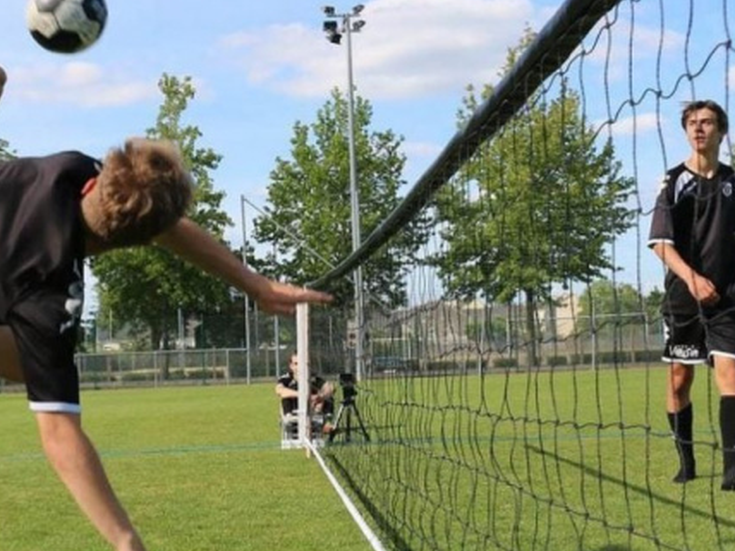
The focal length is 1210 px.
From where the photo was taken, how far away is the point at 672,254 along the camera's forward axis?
4667 millimetres

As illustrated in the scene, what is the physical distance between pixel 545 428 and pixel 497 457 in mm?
3125

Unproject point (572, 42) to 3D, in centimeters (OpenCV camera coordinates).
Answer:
(61, -70, 365)

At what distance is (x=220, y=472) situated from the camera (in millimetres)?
10149

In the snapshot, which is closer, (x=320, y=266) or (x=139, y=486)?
(x=139, y=486)

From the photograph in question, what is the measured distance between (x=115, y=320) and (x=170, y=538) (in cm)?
4503

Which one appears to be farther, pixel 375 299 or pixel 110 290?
pixel 110 290

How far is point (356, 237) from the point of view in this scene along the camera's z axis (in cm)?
3601

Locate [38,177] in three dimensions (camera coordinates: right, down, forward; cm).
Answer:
(-87, -26, 317)

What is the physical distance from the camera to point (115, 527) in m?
2.80

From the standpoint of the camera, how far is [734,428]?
7130mm

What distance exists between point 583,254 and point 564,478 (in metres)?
4.91

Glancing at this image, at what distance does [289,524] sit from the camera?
709 cm

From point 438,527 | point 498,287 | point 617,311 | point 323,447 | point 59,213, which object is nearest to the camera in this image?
point 59,213

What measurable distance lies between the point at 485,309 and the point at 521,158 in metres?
1.10

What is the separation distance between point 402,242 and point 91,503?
4735mm

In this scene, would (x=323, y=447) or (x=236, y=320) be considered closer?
(x=323, y=447)

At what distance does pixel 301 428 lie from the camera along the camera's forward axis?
39.2ft

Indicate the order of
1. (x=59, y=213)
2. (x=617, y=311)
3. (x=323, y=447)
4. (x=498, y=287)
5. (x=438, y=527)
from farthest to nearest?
1. (x=323, y=447)
2. (x=438, y=527)
3. (x=498, y=287)
4. (x=617, y=311)
5. (x=59, y=213)

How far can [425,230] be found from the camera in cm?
635

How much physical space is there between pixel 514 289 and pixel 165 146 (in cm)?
239

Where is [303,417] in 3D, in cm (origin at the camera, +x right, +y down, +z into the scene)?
(-63, 140, 1187)

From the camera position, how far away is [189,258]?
3456mm
